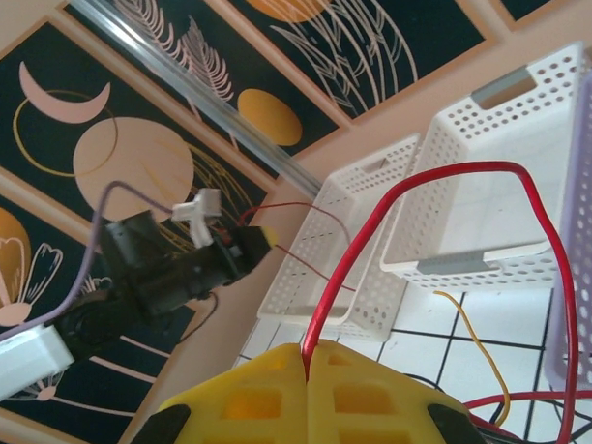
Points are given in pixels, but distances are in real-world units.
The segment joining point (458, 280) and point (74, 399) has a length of 729 mm.
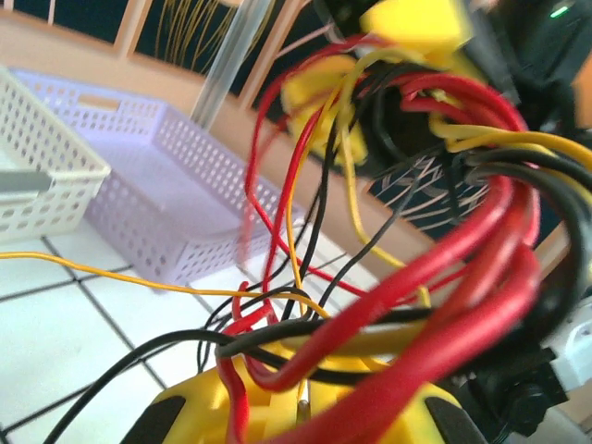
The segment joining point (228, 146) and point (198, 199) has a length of 363 mm.
